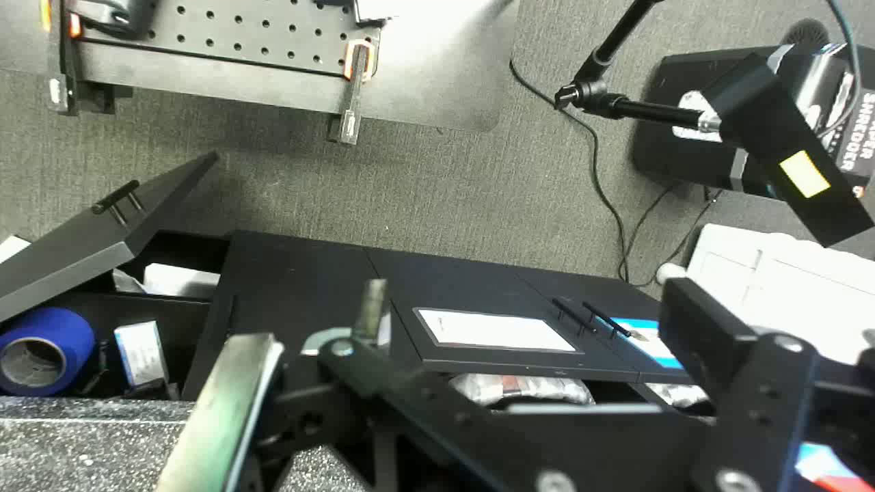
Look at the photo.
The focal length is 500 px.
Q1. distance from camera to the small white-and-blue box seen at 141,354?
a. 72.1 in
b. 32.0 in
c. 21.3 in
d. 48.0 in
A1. b

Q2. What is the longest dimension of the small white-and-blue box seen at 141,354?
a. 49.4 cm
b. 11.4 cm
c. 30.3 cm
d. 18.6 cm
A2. b

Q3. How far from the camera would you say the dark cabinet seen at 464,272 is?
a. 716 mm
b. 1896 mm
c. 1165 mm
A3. c

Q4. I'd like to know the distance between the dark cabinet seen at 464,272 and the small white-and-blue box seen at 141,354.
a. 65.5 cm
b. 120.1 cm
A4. a

